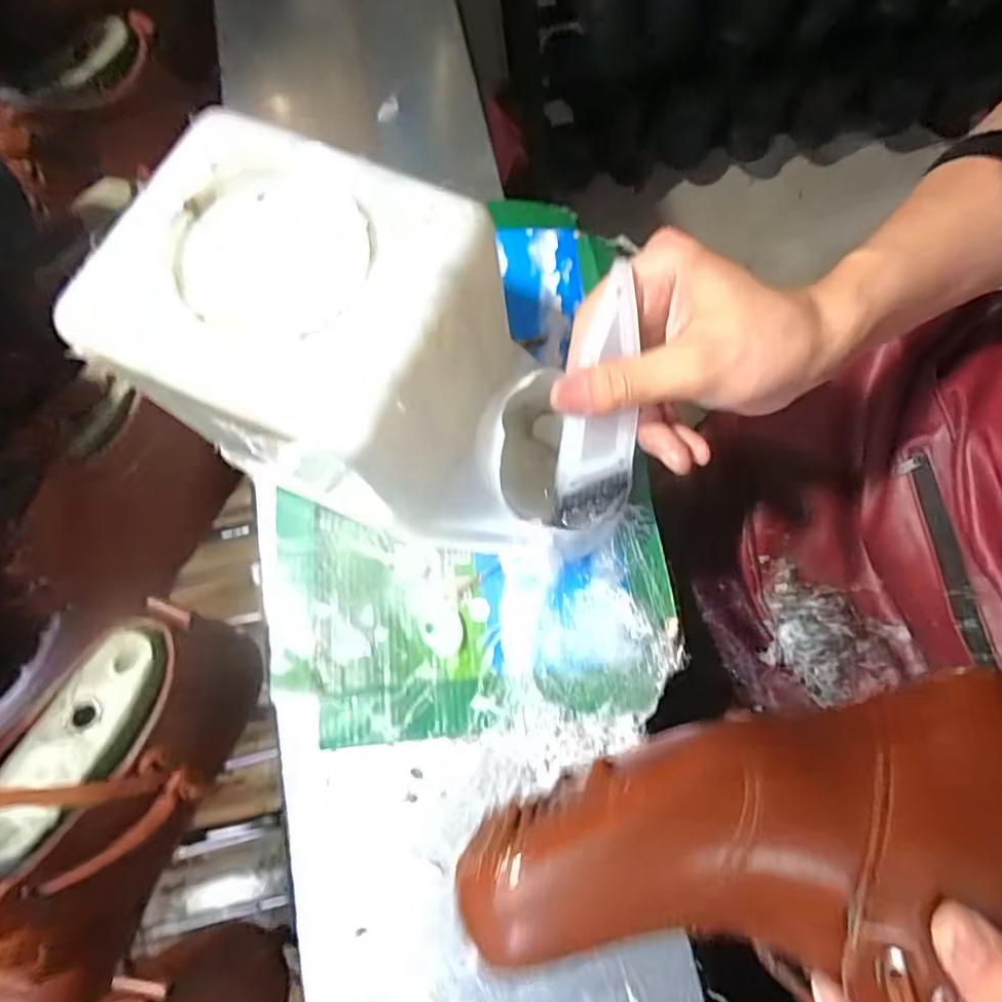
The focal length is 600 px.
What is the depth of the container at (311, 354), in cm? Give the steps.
Edges: (89, 255), (631, 484)
Physical span ≈ 30.4 cm
Span in the image = √((631 - 89)² + (484 - 255)²) = 588 px
Depth = focal length · physical span / span in the image = 600 · 30.4 / 588 = 31.0 cm
